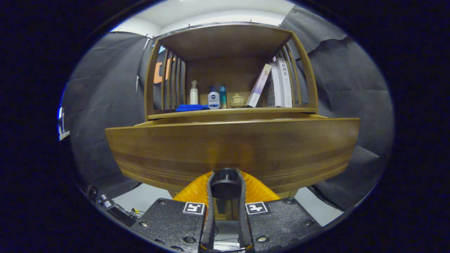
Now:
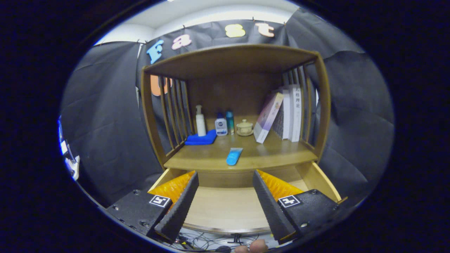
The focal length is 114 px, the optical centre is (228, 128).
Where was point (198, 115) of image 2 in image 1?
[192, 89]
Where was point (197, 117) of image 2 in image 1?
[191, 91]
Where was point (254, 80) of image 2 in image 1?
[246, 63]
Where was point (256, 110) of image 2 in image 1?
[248, 88]
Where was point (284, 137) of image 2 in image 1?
[276, 104]
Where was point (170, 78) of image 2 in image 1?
[174, 55]
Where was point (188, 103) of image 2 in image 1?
[185, 82]
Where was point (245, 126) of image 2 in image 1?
[237, 97]
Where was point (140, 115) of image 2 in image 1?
[136, 102]
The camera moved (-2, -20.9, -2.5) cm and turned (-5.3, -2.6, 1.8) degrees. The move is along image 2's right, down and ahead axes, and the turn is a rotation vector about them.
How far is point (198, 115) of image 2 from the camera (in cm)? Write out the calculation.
In image 1: (192, 89)
Lens distortion: too large to triangulate
Estimated depth ≈ 57.0 cm
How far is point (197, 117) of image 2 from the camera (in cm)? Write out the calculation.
In image 1: (191, 91)
Lens distortion: too large to triangulate
Estimated depth ≈ 57.1 cm
